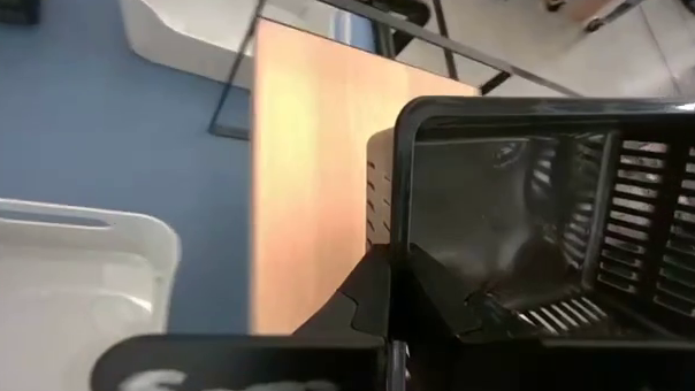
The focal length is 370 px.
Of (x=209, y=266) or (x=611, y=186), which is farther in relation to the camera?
(x=209, y=266)

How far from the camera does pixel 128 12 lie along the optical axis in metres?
0.292

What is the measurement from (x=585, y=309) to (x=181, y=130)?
333 mm

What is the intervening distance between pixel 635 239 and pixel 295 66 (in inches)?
8.18

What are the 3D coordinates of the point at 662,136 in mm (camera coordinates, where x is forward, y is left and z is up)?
(157, -137, 26)

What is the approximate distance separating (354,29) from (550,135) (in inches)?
15.46

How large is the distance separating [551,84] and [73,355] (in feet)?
9.373

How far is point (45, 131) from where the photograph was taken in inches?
11.34

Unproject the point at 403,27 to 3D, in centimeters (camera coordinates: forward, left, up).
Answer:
(25.3, -3.8, 11.5)

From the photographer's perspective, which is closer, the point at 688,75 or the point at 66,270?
the point at 66,270

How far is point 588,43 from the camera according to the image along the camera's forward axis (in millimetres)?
3033

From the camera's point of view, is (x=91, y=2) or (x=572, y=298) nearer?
(x=572, y=298)

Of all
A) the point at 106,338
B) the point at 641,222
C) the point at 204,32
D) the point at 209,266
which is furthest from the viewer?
the point at 204,32

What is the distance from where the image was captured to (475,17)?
7.501ft

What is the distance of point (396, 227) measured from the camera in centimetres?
9.2

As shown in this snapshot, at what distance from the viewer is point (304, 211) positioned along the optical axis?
0.677 ft

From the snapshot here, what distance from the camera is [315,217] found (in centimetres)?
20.8

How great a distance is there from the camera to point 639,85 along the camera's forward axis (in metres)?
3.263

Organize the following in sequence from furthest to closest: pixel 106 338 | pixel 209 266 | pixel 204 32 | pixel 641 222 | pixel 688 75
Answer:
pixel 688 75
pixel 204 32
pixel 209 266
pixel 106 338
pixel 641 222

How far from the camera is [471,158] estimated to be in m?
0.152

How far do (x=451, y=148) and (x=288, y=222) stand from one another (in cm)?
9.5

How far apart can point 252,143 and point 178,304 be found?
0.162m

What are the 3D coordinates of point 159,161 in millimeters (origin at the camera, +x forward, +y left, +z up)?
(322, 162, 29)
